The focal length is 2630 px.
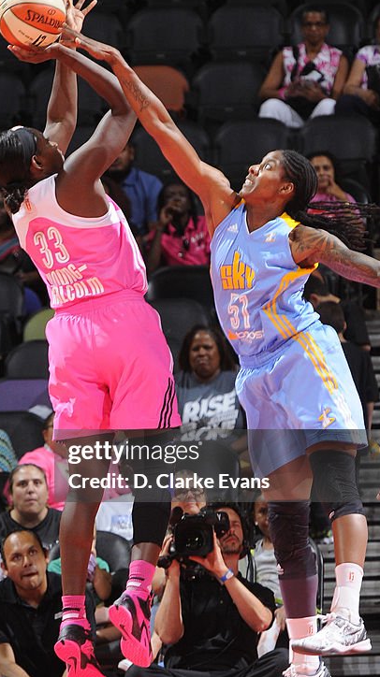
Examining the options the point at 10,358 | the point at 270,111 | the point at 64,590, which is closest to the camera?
the point at 64,590

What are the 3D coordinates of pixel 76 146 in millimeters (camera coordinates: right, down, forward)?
(-684, -1156, 15768)

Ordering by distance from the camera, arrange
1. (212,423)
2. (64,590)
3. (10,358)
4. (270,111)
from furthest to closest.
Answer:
(270,111), (10,358), (212,423), (64,590)

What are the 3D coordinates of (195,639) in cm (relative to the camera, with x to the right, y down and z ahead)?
(2, 138, 1203)

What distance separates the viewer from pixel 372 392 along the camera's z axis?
12.1m

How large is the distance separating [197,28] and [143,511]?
1119 centimetres

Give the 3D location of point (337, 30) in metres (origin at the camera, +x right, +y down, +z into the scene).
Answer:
(1.07, -2.24, 19.05)

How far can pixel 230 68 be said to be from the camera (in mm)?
19091

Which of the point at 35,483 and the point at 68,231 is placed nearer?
the point at 68,231

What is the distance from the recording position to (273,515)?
9.28 metres

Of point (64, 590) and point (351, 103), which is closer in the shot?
point (64, 590)

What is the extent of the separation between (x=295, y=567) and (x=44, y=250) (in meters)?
1.50

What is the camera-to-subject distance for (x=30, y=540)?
38.8 feet

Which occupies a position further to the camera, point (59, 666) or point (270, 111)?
point (270, 111)

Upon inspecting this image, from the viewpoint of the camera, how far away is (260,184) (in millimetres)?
9558

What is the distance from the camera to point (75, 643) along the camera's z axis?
29.3ft

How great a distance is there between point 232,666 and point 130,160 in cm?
550

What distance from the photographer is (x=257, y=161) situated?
55.2ft

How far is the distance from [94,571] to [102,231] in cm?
281

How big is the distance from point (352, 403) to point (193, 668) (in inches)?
121

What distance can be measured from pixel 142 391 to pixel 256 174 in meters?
0.92

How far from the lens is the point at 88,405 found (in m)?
9.42

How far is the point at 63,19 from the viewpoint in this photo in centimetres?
930
